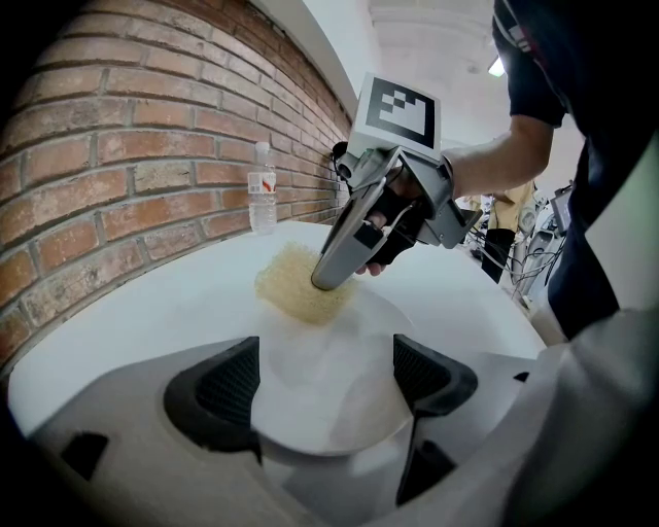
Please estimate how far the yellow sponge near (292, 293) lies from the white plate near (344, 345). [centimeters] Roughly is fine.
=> 7 cm
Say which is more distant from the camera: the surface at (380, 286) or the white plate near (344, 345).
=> the surface at (380, 286)
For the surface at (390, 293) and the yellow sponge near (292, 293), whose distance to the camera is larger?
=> the surface at (390, 293)
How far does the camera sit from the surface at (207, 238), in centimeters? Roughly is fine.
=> 29 cm
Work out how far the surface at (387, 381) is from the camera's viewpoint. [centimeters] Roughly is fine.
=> 9 cm
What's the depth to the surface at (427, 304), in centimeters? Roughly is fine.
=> 18 cm
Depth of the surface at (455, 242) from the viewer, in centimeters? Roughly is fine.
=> 14 cm
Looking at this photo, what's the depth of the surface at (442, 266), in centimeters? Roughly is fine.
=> 29 cm
